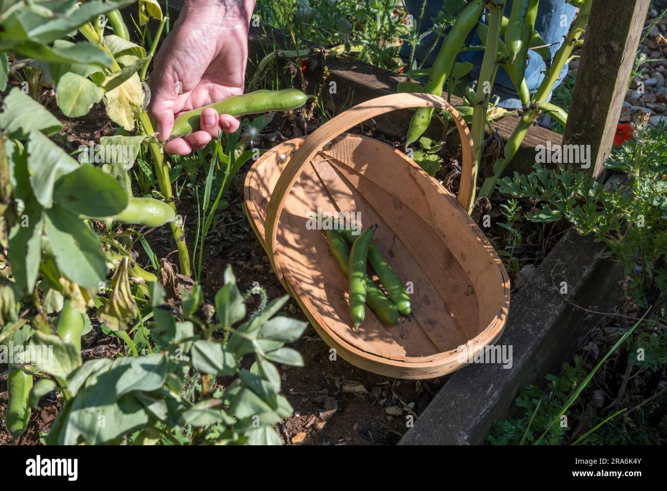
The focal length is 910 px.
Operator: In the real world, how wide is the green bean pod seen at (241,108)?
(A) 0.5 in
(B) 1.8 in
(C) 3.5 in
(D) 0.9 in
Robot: D
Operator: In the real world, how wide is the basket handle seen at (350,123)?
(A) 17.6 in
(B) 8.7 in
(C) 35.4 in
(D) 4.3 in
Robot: B
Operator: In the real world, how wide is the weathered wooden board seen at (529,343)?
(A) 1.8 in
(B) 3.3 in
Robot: B
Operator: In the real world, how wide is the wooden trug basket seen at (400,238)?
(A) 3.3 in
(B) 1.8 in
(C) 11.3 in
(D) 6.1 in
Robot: C
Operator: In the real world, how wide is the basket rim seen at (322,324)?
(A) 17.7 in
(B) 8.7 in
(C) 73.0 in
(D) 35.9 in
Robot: B
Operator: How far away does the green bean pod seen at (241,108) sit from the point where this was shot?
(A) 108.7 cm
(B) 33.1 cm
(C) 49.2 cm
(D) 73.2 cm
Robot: A
